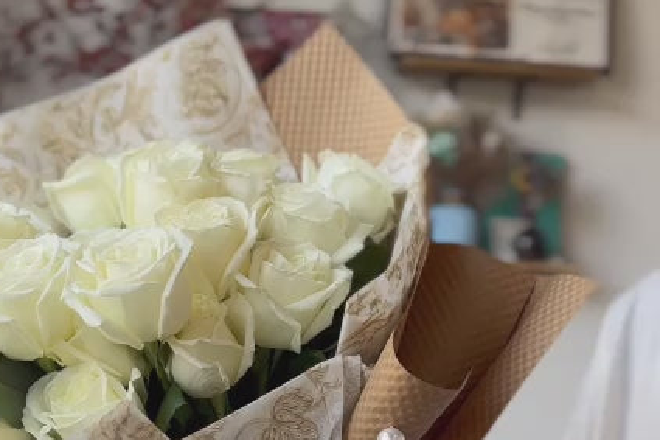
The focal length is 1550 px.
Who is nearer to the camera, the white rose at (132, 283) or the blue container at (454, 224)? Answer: The white rose is in front.
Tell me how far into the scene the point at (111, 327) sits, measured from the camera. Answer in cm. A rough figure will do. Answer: The depth is 83 cm.
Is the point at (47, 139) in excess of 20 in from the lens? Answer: yes
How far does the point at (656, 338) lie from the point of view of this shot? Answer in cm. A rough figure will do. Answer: 146 cm or so.
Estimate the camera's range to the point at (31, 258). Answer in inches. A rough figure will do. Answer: That's 33 in.
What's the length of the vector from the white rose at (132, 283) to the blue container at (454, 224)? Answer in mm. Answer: Approximately 1378 mm.
